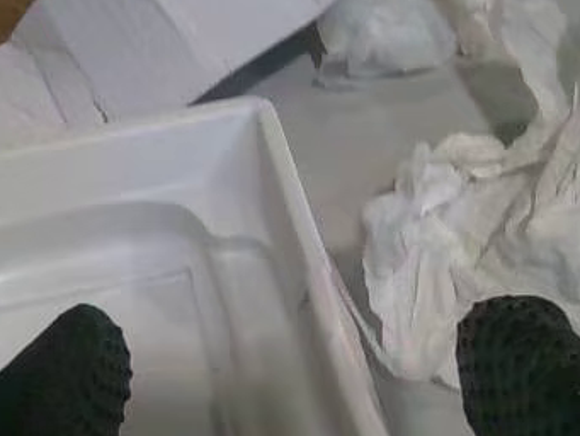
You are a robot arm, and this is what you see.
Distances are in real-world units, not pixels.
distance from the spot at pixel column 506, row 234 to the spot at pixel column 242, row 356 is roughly 7.8 cm
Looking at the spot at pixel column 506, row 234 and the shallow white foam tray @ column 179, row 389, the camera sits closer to the shallow white foam tray @ column 179, row 389.
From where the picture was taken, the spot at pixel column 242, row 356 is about 16.8 cm away.
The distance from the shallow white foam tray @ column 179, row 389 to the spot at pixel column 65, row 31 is 12.1 cm.
